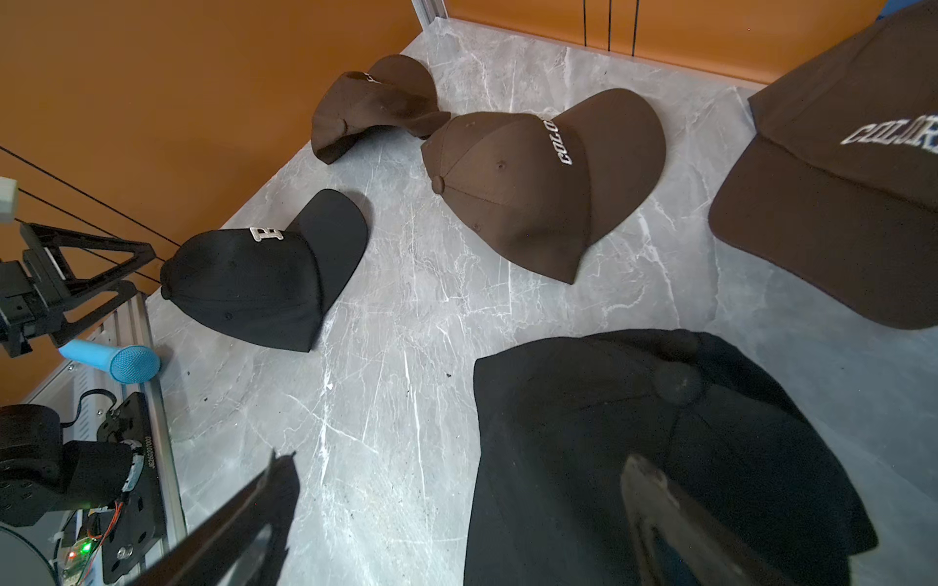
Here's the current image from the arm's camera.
### Suppose a robot labels objects in order along a horizontal pass, and the brown cap located at column 542, row 184 gets an earlier label than the black cap located at column 255, row 282. Did it start at the right or left?
Right

### Viewing this image upside down (turned, not mirrored), which side of the black cap located at column 255, row 282 is the brown cap located at column 542, row 184 on, right or left?
Left

